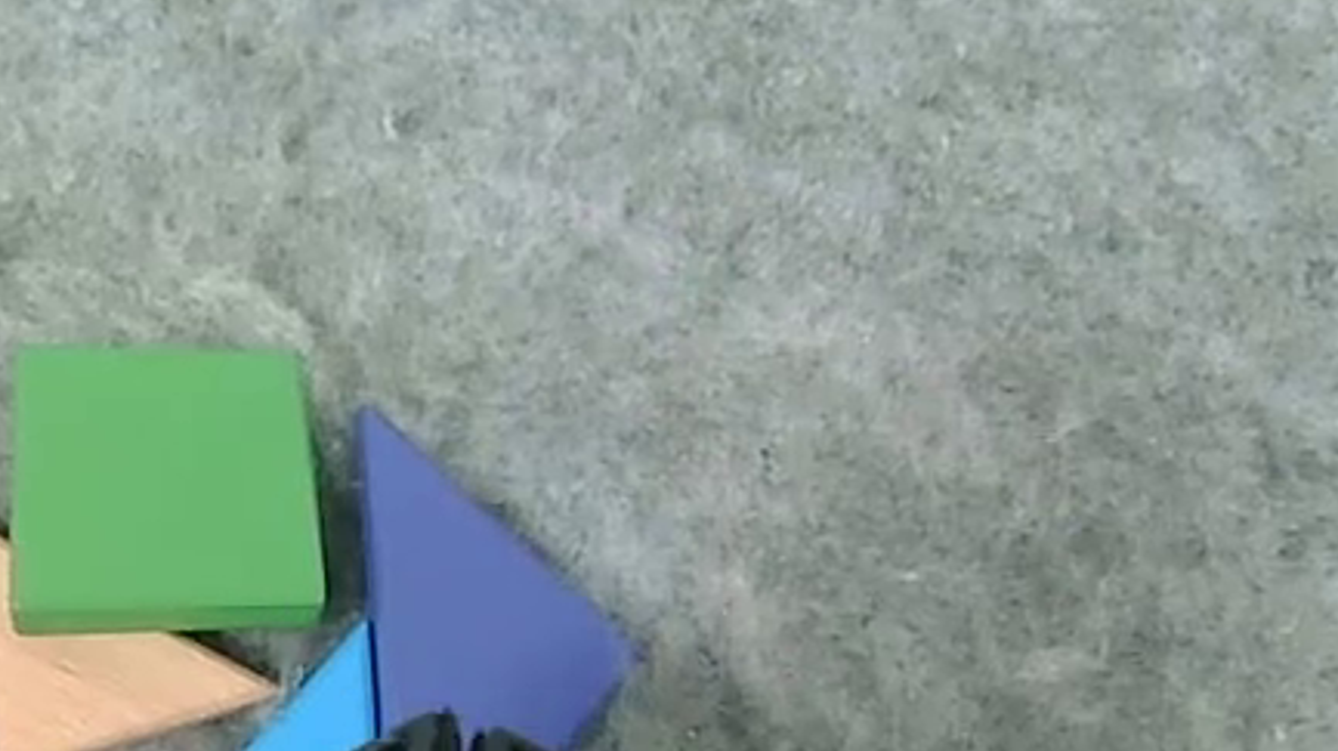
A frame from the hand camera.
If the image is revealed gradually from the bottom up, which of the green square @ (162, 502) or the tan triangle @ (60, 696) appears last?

The green square.

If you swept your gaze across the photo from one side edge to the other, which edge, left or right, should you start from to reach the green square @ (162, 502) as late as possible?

Right.

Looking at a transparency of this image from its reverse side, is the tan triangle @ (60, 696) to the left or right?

Right.

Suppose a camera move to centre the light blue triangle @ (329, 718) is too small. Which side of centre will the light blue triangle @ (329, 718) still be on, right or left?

Left.

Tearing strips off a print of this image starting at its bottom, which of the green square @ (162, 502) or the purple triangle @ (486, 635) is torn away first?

The purple triangle.

